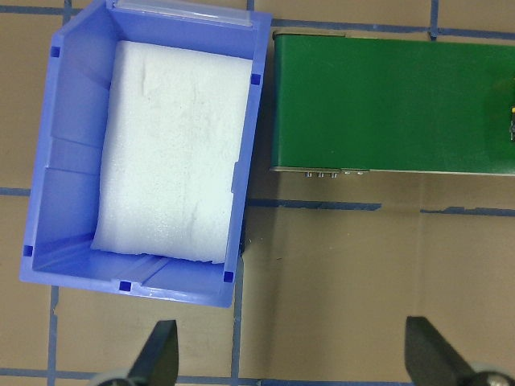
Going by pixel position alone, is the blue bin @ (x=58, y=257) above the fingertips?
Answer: Yes.
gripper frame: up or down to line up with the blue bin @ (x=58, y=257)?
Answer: Down.
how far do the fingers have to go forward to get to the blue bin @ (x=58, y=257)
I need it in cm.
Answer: 22.6 centimeters.
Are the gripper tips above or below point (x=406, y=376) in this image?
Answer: Above.
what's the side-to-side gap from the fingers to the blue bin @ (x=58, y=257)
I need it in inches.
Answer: 8.8 inches left.
